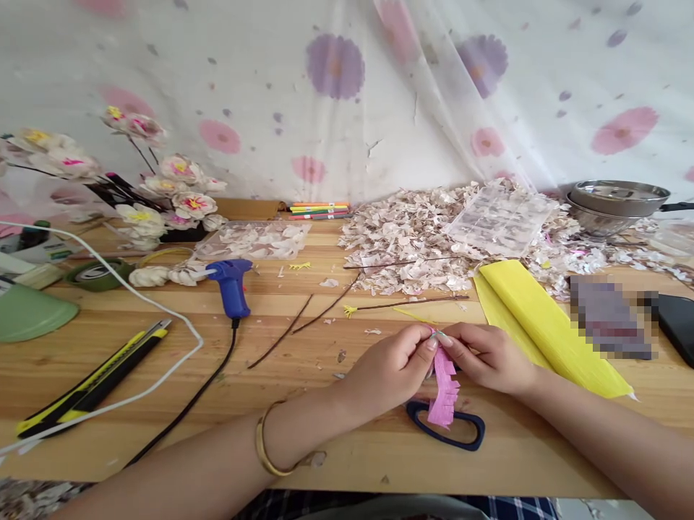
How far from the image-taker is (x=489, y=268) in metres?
0.352

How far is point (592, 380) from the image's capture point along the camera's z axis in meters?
0.205

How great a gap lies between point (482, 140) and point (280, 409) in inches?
22.77

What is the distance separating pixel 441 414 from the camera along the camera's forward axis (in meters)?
0.194

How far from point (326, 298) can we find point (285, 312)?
0.213ft

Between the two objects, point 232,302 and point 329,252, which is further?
point 329,252

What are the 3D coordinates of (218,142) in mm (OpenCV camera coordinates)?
(-254, -319, 532)

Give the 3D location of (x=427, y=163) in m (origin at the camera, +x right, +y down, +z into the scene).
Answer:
(0.172, -0.275, 0.461)

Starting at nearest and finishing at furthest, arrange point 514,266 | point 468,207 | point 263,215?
point 514,266
point 468,207
point 263,215

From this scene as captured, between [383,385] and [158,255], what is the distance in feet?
1.787

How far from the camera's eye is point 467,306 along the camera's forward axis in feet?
1.065

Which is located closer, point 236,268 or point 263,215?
point 236,268

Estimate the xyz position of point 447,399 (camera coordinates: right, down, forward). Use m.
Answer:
(0.093, 0.172, 0.194)

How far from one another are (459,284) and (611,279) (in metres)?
0.297

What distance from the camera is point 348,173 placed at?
526mm

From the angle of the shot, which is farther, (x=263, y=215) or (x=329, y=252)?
(x=263, y=215)

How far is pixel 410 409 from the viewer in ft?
0.761

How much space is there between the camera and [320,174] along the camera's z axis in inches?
21.48

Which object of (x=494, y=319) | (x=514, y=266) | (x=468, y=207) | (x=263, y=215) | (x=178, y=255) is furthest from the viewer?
(x=263, y=215)

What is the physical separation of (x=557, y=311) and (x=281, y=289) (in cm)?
43.1

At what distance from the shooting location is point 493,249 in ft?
1.200

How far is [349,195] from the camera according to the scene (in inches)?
22.98

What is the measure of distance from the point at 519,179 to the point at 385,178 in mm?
287
